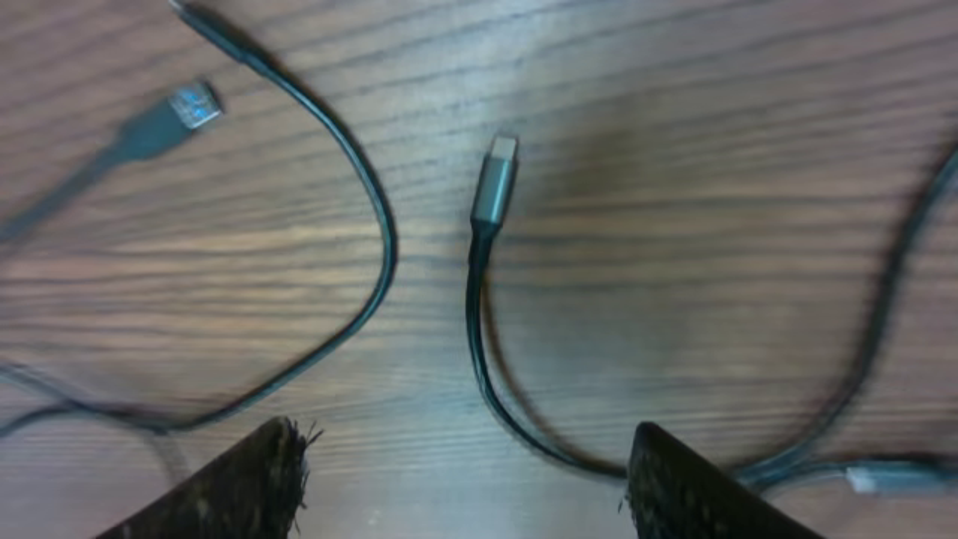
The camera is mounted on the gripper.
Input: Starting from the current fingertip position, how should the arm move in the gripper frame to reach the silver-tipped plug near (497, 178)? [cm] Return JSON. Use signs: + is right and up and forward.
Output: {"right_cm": 0.7, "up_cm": 3.2, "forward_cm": 8.4}
